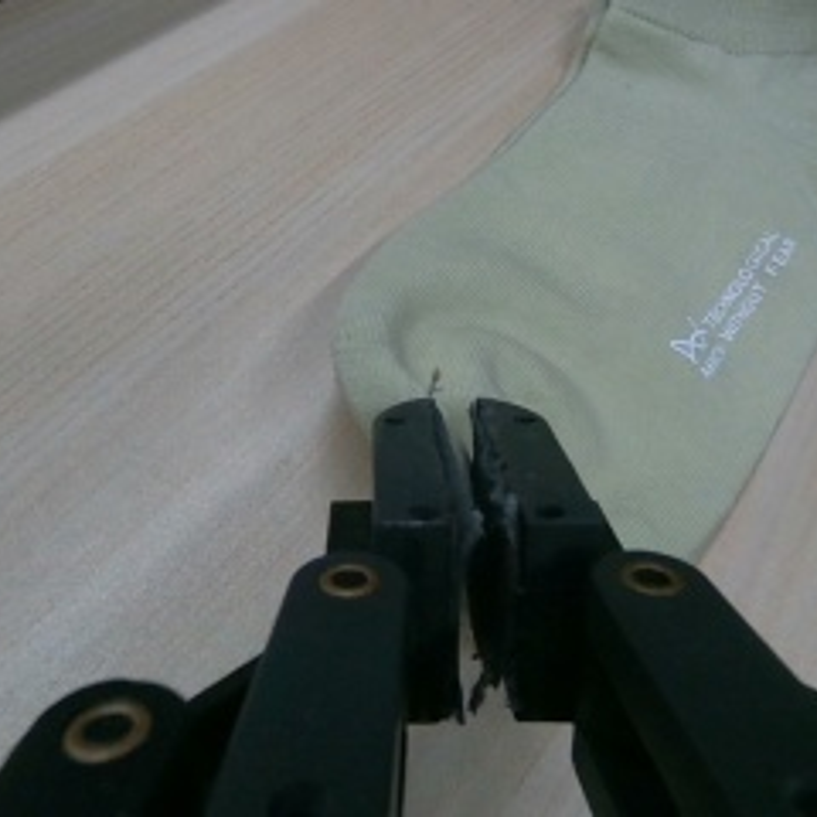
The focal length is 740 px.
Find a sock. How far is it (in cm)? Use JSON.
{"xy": [604, 291], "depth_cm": 14.9}
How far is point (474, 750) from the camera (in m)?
0.11
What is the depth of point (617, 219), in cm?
16.2
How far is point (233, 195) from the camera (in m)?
0.15
